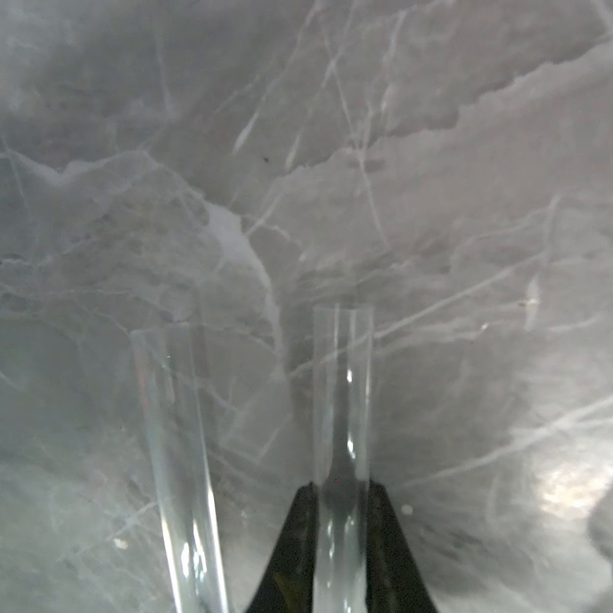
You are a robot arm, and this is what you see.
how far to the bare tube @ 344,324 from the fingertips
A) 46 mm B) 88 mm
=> A) 46 mm
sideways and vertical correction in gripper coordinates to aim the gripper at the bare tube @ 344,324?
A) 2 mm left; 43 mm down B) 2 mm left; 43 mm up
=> B) 2 mm left; 43 mm up
